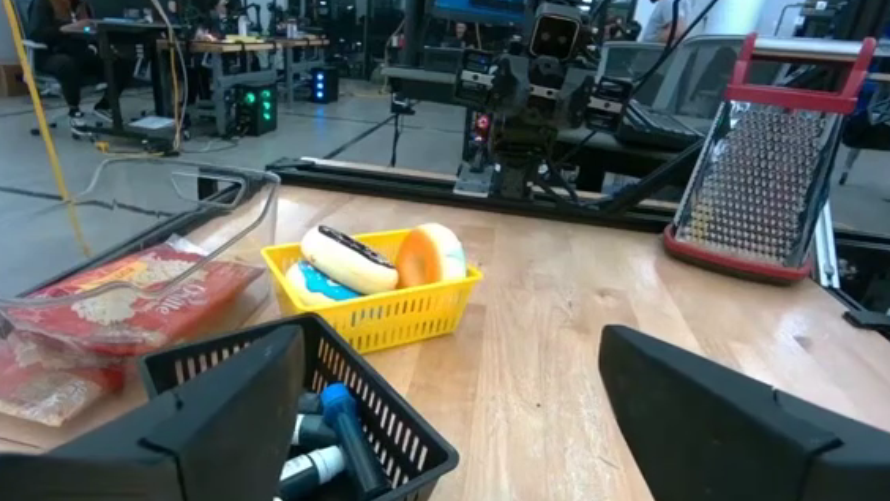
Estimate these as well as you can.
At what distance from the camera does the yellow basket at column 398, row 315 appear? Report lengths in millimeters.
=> 384 millimeters.
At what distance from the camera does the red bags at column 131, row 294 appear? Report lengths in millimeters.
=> 370 millimeters.
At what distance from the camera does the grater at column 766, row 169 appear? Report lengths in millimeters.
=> 558 millimeters.
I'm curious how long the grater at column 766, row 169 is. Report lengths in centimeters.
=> 25.1 centimeters.
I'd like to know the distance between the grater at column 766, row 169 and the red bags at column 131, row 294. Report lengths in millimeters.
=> 638 millimeters.
